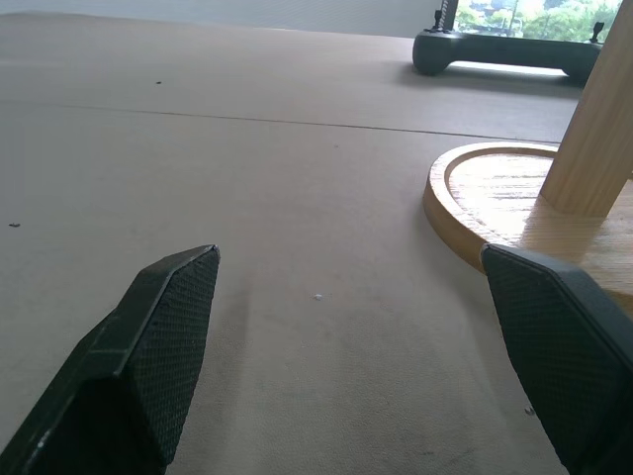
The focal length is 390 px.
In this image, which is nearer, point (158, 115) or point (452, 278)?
point (452, 278)

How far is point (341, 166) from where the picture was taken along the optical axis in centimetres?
21.7

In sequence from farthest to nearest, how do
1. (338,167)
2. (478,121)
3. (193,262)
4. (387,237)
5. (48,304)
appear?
1. (478,121)
2. (338,167)
3. (387,237)
4. (48,304)
5. (193,262)

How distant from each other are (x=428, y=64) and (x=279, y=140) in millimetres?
233

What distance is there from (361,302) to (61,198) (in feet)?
0.457

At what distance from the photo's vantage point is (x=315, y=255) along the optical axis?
0.492ft

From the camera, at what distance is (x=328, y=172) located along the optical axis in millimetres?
210

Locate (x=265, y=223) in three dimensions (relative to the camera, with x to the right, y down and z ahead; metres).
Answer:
(-0.021, -0.007, 0.167)

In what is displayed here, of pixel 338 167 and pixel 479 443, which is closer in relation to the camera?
pixel 479 443

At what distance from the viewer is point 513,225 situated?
164 millimetres

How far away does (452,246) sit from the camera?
16.3 cm

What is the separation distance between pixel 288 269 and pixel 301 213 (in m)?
0.039

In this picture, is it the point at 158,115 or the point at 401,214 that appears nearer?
the point at 401,214

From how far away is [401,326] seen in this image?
12.4 cm

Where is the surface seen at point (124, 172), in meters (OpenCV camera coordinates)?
(-0.095, -0.033, 0.194)

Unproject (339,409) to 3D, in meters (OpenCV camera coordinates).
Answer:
(0.006, 0.044, 0.101)

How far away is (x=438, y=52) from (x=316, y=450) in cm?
39.0

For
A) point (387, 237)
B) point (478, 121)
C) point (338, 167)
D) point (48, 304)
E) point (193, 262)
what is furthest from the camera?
point (478, 121)

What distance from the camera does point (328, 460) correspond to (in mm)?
91

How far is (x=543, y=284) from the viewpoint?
0.074 metres

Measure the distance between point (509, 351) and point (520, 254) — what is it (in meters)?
0.023

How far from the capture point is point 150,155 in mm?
212

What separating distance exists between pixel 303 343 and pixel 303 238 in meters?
0.053
